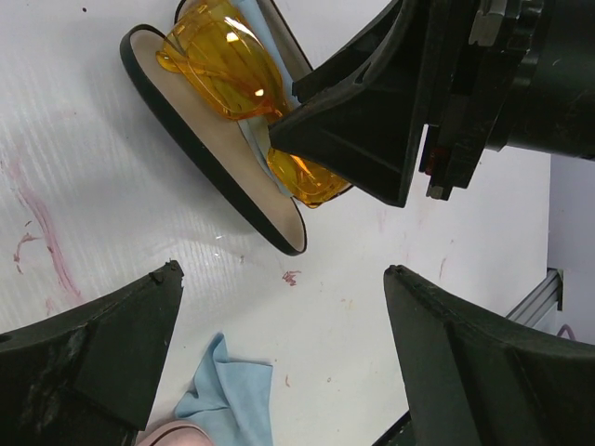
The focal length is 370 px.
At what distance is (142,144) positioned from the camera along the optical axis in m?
0.213

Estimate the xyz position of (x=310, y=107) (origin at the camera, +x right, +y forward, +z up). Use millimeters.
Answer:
(5, 168, 55)

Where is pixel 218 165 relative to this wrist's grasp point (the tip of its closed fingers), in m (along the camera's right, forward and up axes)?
(-0.036, 0.043, 0.051)

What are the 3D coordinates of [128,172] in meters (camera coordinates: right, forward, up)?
(-0.100, 0.211, 0.032)

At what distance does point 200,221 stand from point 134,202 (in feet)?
0.142

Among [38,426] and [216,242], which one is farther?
[216,242]

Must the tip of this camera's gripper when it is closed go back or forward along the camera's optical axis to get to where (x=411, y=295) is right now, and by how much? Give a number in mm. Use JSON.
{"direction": "back", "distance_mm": 33}

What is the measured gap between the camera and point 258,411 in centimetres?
28.3

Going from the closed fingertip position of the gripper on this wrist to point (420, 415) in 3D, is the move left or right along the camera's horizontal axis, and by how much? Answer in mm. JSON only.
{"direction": "right", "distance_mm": 43}

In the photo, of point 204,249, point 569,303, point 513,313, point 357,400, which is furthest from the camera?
point 569,303

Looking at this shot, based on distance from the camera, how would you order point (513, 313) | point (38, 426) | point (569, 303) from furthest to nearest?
point (569, 303)
point (513, 313)
point (38, 426)

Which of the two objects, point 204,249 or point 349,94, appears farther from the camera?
point 204,249

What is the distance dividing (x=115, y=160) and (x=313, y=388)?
252mm

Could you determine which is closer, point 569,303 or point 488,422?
point 488,422

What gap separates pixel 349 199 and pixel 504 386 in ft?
0.875

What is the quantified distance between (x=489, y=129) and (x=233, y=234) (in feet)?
0.589

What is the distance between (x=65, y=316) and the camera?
0.091 metres

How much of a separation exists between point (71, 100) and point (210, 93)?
0.073 meters

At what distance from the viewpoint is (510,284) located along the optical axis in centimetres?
57.8

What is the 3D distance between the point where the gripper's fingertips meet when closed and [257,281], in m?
0.132

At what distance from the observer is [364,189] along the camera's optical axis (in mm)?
178

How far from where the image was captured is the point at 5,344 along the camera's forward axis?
70 mm

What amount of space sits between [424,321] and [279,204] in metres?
0.160

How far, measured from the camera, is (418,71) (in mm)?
125

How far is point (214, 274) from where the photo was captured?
0.253 meters

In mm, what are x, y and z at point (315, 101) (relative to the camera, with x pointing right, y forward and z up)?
(7, 165, 57)

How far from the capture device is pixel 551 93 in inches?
4.67
